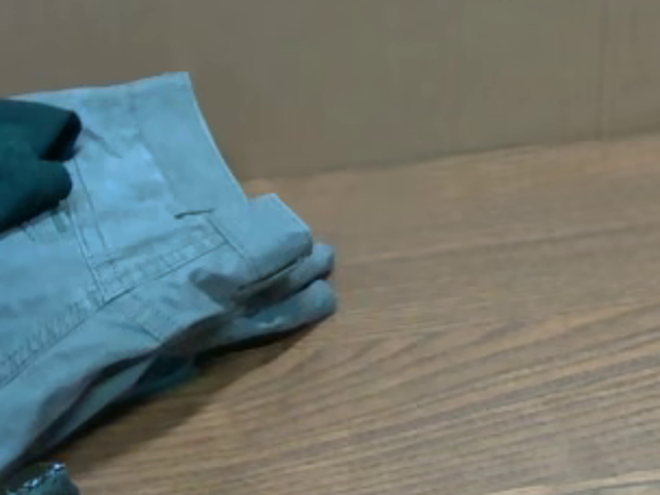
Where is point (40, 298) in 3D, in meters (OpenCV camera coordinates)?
(-0.129, 0.023, 0.335)

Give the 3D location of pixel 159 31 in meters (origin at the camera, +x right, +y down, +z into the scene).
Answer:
(-0.130, -0.168, 0.570)

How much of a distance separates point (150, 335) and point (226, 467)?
0.07 meters

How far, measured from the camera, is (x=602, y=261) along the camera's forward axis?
0.44 meters

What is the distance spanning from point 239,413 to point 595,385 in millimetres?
182

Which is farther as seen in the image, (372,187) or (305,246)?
(372,187)

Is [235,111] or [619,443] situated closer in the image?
[619,443]

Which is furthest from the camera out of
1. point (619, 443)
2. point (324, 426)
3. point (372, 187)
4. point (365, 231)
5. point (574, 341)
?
point (372, 187)

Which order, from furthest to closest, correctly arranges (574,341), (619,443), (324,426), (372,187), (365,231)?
(372,187) > (365,231) > (574,341) > (324,426) > (619,443)

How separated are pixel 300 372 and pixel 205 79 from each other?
29.8 centimetres

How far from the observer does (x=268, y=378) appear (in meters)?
0.39

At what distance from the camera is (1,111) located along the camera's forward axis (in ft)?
1.39

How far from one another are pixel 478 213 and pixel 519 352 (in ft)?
0.55

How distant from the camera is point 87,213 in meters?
0.37

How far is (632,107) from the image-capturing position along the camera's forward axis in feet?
1.97

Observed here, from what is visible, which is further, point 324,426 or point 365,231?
point 365,231

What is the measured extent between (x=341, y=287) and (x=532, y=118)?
264 millimetres

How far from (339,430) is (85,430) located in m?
0.13

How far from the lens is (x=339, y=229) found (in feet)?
1.74

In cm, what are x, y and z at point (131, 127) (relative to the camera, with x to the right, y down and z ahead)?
(-12.3, -7.6, 46.5)

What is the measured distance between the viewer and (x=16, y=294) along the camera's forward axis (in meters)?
0.34

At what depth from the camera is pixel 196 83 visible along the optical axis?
591 mm

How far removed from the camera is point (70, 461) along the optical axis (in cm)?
35.9
